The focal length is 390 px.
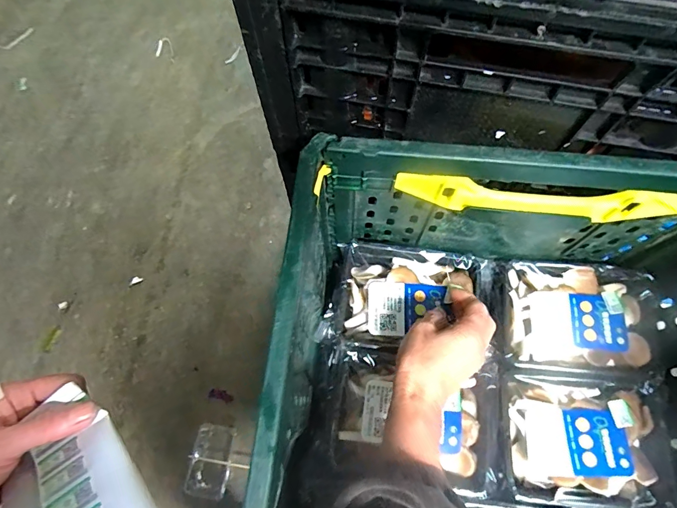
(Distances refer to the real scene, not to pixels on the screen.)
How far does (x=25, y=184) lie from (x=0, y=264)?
287 mm

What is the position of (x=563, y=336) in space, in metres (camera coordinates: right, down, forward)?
(0.248, 0.091, 0.435)

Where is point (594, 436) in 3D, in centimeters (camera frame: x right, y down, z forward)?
(25.7, 18.4, 39.6)

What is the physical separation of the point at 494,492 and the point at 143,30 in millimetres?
1955

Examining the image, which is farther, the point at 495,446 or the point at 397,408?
the point at 495,446

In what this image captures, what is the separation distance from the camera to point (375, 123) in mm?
358

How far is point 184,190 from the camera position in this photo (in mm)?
1431

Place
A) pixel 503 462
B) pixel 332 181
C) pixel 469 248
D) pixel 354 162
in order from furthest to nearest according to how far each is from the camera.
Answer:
pixel 469 248, pixel 503 462, pixel 332 181, pixel 354 162

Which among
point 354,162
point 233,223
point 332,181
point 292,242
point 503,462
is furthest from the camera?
point 233,223

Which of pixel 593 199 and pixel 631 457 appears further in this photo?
pixel 631 457

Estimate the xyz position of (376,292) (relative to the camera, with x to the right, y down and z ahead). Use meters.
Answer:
(0.043, 0.045, 0.452)

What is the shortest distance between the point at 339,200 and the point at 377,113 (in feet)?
0.274

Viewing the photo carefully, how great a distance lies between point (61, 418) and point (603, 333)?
1.659 feet

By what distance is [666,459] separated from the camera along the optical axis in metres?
0.394

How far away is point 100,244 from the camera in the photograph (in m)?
1.351

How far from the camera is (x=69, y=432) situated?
0.855 feet

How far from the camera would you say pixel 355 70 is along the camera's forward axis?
306mm

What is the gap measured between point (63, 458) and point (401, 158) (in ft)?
1.007

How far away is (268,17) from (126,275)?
1258 millimetres

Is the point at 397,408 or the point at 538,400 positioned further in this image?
the point at 538,400

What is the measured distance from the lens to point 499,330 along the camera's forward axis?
0.455 meters

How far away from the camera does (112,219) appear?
138.5 centimetres

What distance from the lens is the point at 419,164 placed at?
0.990ft
